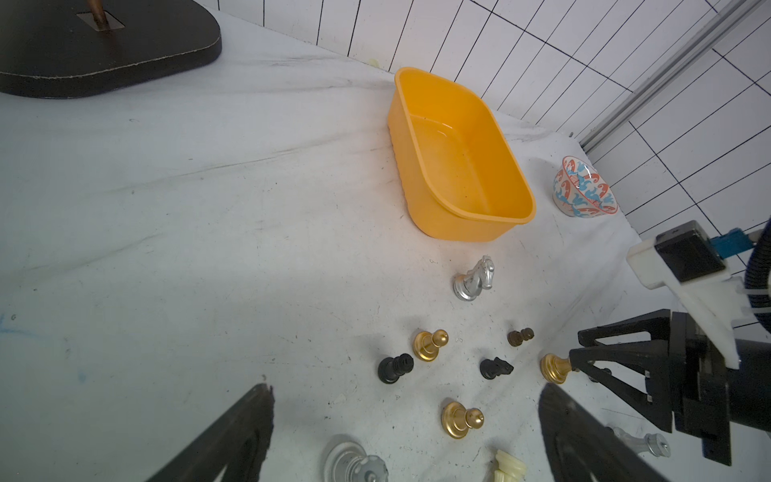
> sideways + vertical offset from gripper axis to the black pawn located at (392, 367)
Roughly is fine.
The sideways and vertical offset from the gripper's axis to the black pawn located at (392, 367) is 1 cm left and 9 cm down.
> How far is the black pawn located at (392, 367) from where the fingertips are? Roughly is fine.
Around 12 cm to the black pawn located at (392, 367).
